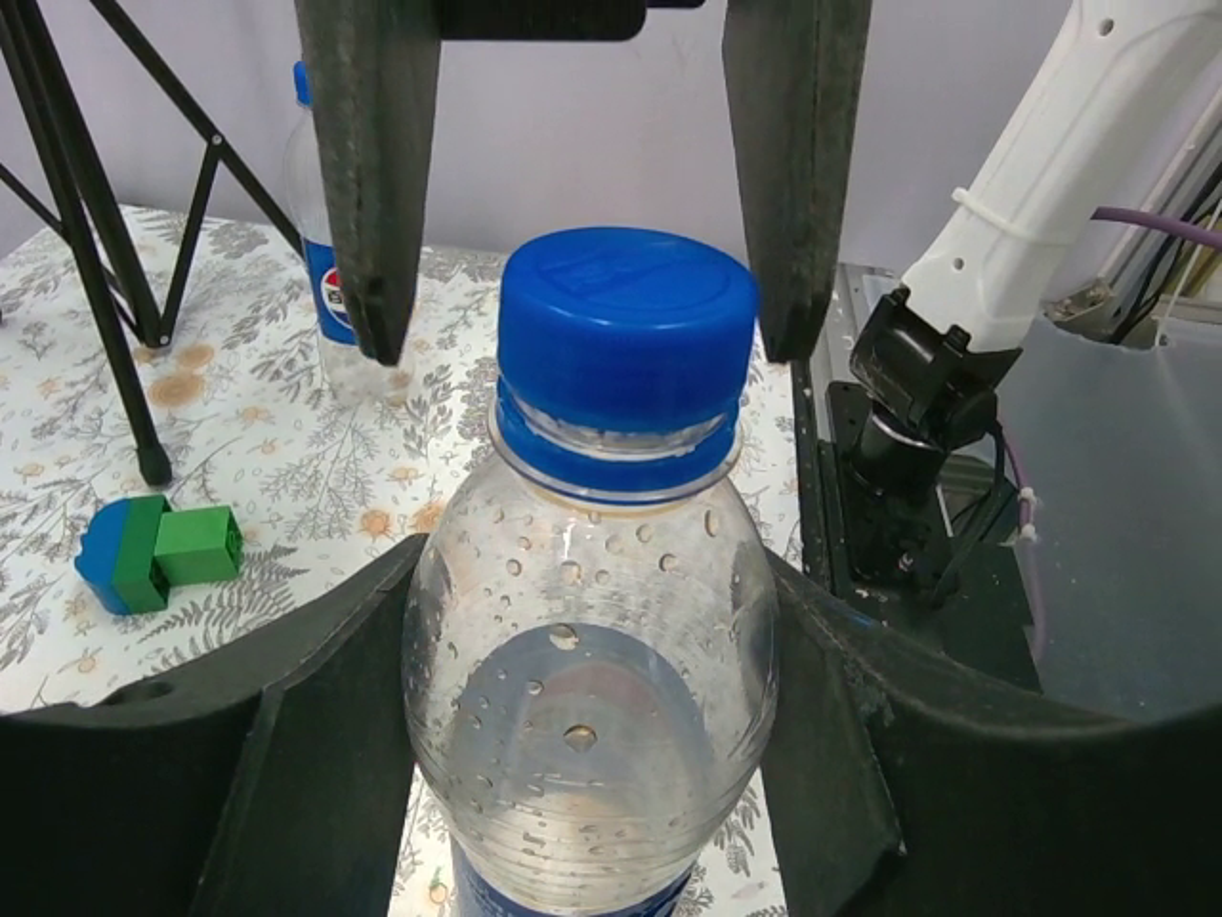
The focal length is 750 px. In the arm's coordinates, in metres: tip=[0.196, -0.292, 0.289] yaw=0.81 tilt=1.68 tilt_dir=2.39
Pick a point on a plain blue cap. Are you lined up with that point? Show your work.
Plain blue cap: at (625, 323)
Where the gripper would land if lowered straight down: below the picture
Error right in the picture ≈ 0.000 m
Error up in the picture ≈ -0.030 m, after correcting for the viewing angle (in raw pixels, the point is above the landing spot)
Picture right, in the arm's axes = (cos(yaw), sin(yaw)) = (cos(0.81), sin(0.81)) = (0.689, 0.724)
Picture up, in the arm's axes = (-sin(yaw), cos(yaw)) = (-0.724, 0.689)
Move = error right × picture right + error up × picture up = 0.000 × (0.689, 0.724) + (-0.030) × (-0.724, 0.689) = (0.022, -0.021) m
Goal = tip + move = (0.196, -0.292) + (0.022, -0.021) = (0.218, -0.313) m
Distance to move = √(0.022² + (-0.021)²) = 0.030 m
Lined up (within 0.02 m)? 0.030 ≥ 0.02, so no
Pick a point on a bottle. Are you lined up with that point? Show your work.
Bottle: at (592, 654)
Where the gripper would land if lowered straight down: below the picture
Error right in the picture ≈ 0.000 m
Error up in the picture ≈ -0.043 m, after correcting for the viewing angle (in raw pixels, the point is above the landing spot)
Picture right, in the arm's axes = (cos(yaw), sin(yaw)) = (cos(0.81), sin(0.81)) = (0.689, 0.724)
Picture up, in the arm's axes = (-sin(yaw), cos(yaw)) = (-0.724, 0.689)
Move = error right × picture right + error up × picture up = 0.000 × (0.689, 0.724) + (-0.043) × (-0.724, 0.689) = (0.031, -0.030) m
Goal = tip + move = (0.196, -0.292) + (0.031, -0.030) = (0.227, -0.322) m
Distance to move = √(0.031² + (-0.030)²) = 0.043 m
Lined up (within 0.02 m)? 0.043 ≥ 0.02, so no
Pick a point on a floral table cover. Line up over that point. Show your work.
Floral table cover: at (325, 482)
Where the gripper would land if lowered straight down: below the picture
Error right in the picture ≈ -0.168 m
Error up in the picture ≈ 0.262 m
Picture right, in the arm's axes = (cos(yaw), sin(yaw)) = (cos(0.81), sin(0.81)) = (0.689, 0.724)
Picture up, in the arm's axes = (-sin(yaw), cos(yaw)) = (-0.724, 0.689)
Move = error right × picture right + error up × picture up = -0.168 × (0.689, 0.724) + 0.262 × (-0.724, 0.689) = (-0.305, 0.059) m
Goal = tip + move = (0.196, -0.292) + (-0.305, 0.059) = (-0.109, -0.233) m
Distance to move = √((-0.305)² + 0.059²) = 0.311 m
Already lined up (within 0.02 m)? 0.311 ≥ 0.02, so no
